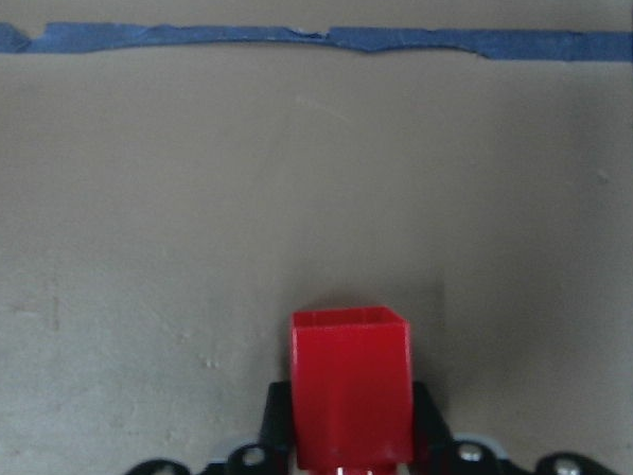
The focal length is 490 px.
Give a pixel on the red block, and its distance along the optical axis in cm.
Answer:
(351,388), 12.7 cm

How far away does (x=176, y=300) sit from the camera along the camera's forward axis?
15.9 cm

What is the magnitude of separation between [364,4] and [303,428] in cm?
13.2

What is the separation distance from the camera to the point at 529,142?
16.5 centimetres

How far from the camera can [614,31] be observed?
0.544 ft

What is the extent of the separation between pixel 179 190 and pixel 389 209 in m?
0.07

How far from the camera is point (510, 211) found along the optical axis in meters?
0.16

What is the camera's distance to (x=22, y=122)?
0.16 m

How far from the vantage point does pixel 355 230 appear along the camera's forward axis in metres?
0.16

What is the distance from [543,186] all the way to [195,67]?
0.12 metres

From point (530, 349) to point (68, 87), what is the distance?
0.17 metres

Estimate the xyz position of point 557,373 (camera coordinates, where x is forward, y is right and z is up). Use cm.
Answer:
(16.5, 8.0, -4.5)

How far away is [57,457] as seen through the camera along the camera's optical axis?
158 mm

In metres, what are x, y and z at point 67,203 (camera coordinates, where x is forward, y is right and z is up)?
(0.157, -0.080, 0.011)

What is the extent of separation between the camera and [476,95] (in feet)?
0.54
